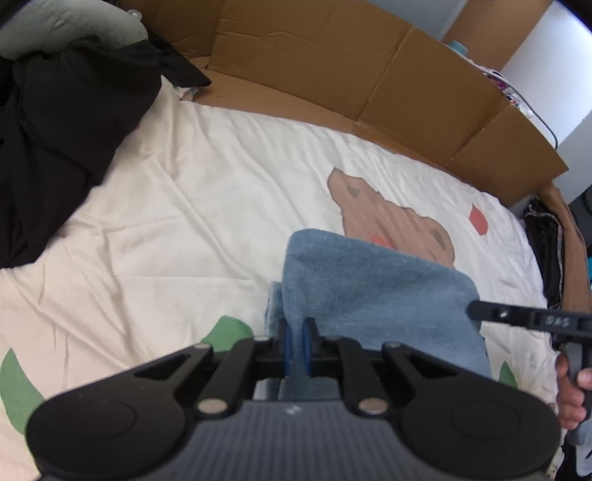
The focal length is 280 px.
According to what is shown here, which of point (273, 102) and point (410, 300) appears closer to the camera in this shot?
point (410, 300)

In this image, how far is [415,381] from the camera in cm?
6.8

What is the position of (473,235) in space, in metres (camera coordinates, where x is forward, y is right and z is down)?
(0.382, 0.294, -0.039)

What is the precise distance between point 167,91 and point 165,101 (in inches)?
0.63

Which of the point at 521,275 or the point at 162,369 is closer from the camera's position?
the point at 162,369

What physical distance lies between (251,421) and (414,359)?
2.29 inches

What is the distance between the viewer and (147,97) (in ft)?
0.70

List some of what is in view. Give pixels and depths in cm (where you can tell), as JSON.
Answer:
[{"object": "cream bed sheet", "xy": [184, 221], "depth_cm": 22.1}, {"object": "grey pillow", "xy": [74, 33]}]

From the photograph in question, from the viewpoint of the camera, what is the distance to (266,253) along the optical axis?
237 mm

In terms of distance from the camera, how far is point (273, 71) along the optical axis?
0.40 m

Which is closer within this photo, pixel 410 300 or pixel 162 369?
pixel 162 369

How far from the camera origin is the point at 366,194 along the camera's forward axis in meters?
0.32

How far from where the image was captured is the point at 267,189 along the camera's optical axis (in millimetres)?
272

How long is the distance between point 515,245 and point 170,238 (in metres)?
0.60

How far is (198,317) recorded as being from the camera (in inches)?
7.63

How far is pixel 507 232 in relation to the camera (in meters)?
0.44

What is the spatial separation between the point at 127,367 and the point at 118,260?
85 millimetres

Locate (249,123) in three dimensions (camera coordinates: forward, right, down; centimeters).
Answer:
(31.6, -5.8, -17.3)
